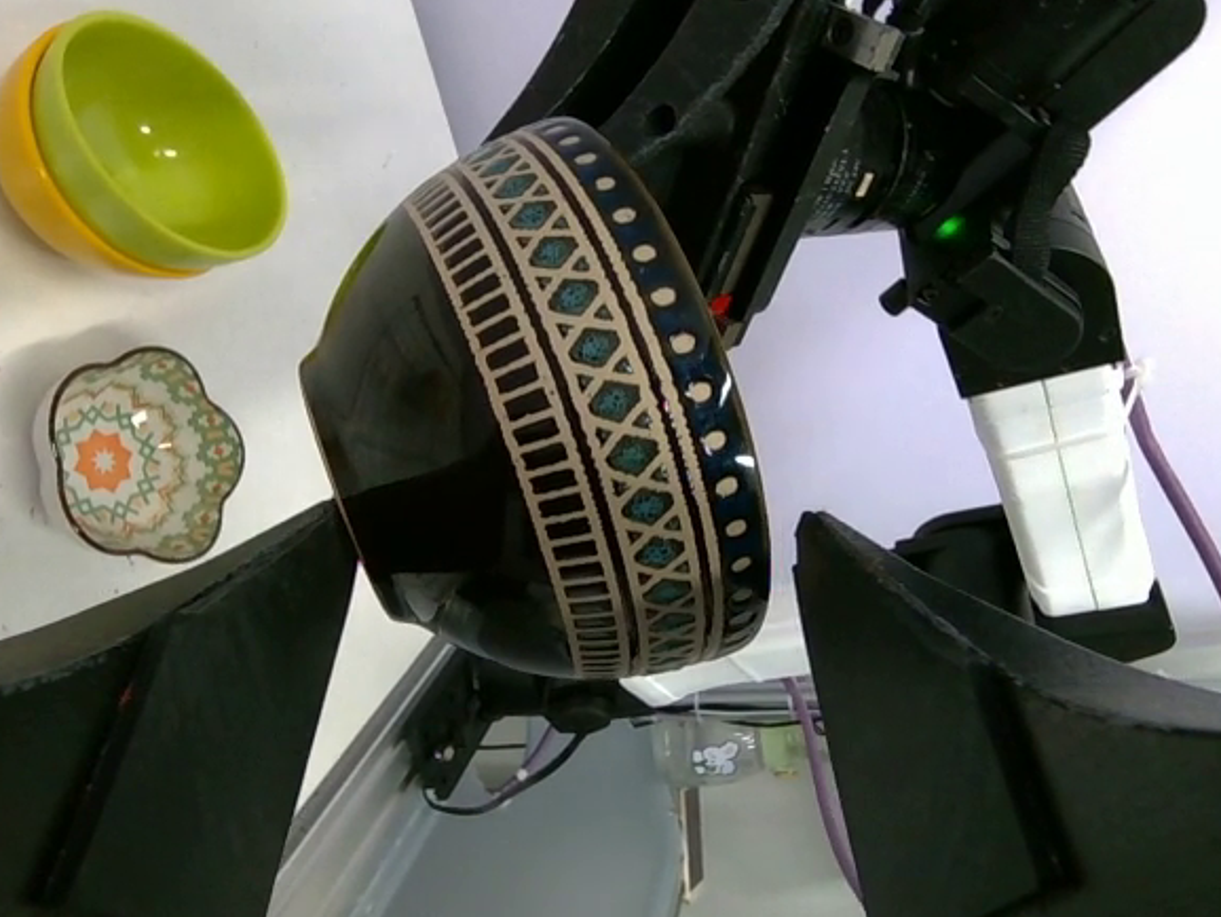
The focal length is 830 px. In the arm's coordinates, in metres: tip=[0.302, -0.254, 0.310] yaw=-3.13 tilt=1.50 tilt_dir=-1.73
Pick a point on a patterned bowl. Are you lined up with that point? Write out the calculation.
Patterned bowl: at (138, 453)
Where the gripper would land, going straight down: left of the picture
Gap right in the picture ≈ 0.108 m
Gap up in the picture ≈ 0.121 m
Picture right, in the arm's axes = (cos(yaw), sin(yaw)) = (cos(-3.13), sin(-3.13)) = (-1.000, -0.012)
Picture up, in the arm's axes = (-sin(yaw), cos(yaw)) = (0.012, -1.000)
Move = gap right × picture right + gap up × picture up = 0.108 × (-1.000, -0.012) + 0.121 × (0.012, -1.000) = (-0.107, -0.122) m
Target = tip + move = (0.302, -0.254) + (-0.107, -0.122) = (0.195, -0.376) m
Distance to move = √((-0.107)² + (-0.122)²) = 0.162 m
Lined up (within 0.02 m)? 0.162 ≥ 0.02, so no
